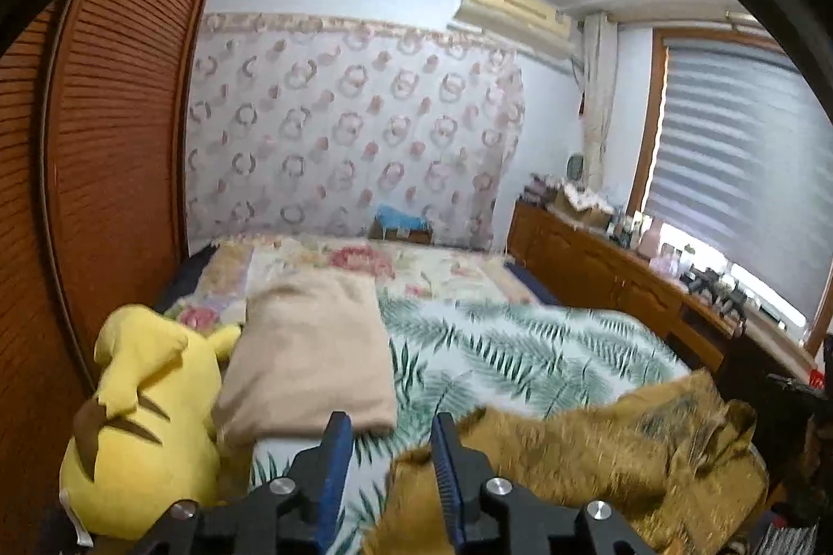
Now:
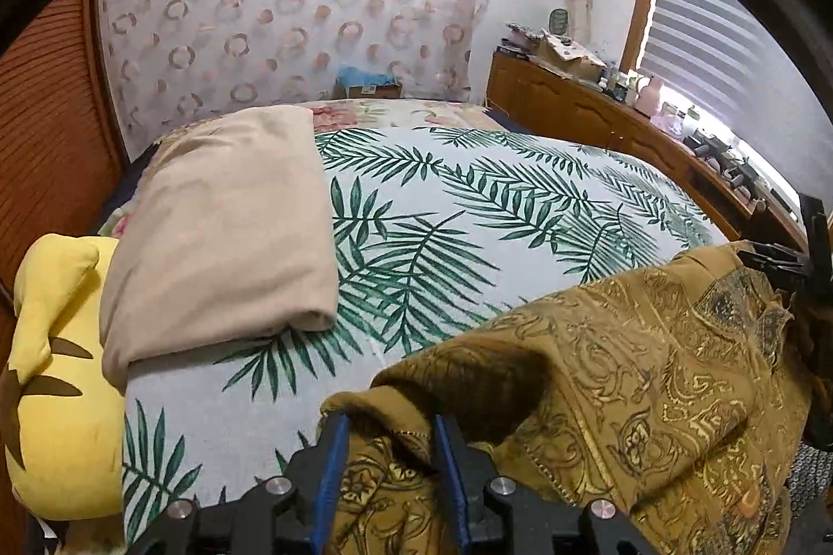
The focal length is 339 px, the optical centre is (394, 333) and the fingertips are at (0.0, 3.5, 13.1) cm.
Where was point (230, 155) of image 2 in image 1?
[323, 308]
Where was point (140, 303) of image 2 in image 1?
[275, 397]
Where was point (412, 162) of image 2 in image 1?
[442, 332]
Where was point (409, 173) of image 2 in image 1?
[439, 340]
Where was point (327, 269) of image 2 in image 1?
[392, 400]
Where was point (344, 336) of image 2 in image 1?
[399, 440]
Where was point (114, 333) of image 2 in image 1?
[251, 410]
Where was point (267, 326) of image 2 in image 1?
[358, 428]
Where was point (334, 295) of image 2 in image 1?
[395, 416]
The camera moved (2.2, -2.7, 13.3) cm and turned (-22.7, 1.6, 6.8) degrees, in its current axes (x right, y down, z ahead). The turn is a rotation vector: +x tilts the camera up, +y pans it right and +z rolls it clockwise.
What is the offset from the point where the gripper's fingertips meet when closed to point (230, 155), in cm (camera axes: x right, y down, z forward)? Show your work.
In image 1: (323, 308)
Lens distortion: too large to triangulate
Estimated depth ≈ 20.6 cm
Right of the camera ≈ -12.2 cm
Down from the camera ≈ -13.4 cm
Offset = (right, down, depth) - fingertips = (-12.2, -13.4, 20.6) - (0.0, 3.5, 13.1) = (-12.2, -16.9, 7.5) cm
Would the fingertips close on that exact spot? no
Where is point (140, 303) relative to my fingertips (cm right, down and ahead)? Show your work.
In image 1: (275, 397)
Lens distortion: too large to triangulate
Estimated depth ≈ 13.8 cm
Right of the camera ≈ -13.1 cm
Down from the camera ≈ -1.6 cm
Offset = (right, down, depth) - fingertips = (-13.1, -1.6, 13.8) - (0.0, 3.5, 13.1) = (-13.1, -5.1, 0.7) cm
Would the fingertips close on that exact spot? no
